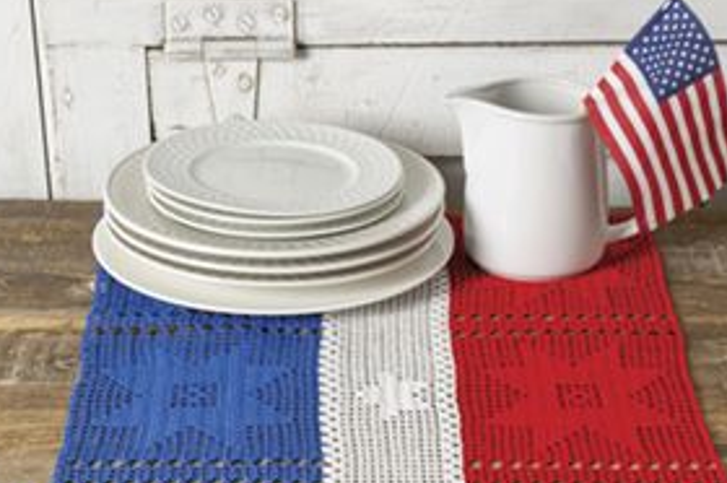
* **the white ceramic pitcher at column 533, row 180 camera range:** 1.88 m
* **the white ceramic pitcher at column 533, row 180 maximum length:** 0.14 m
